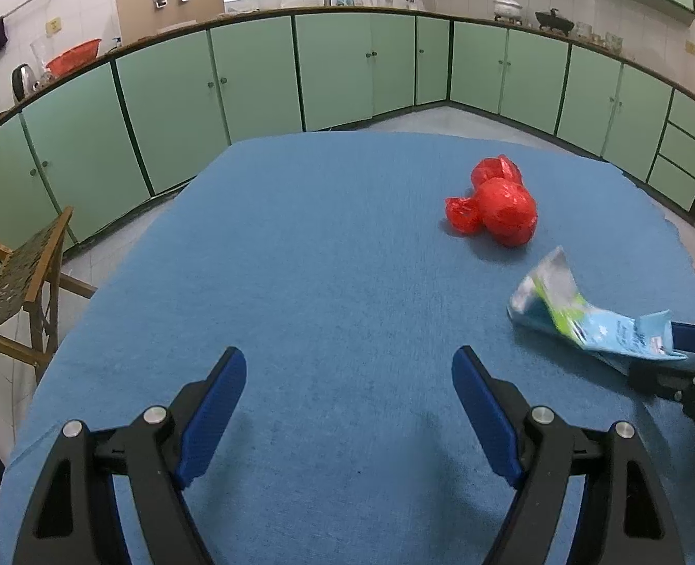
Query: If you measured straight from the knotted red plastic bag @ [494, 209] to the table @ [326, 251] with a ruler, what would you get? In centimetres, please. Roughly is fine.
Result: about 12 centimetres
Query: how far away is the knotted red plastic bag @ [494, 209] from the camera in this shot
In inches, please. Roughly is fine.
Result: about 7 inches
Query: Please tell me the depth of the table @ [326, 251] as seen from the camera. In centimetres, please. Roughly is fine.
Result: about 22 centimetres
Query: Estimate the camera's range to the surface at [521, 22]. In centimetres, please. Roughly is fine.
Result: about 151 centimetres
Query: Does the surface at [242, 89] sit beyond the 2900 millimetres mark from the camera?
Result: nope
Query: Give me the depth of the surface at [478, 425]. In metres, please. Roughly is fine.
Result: about 0.09 metres
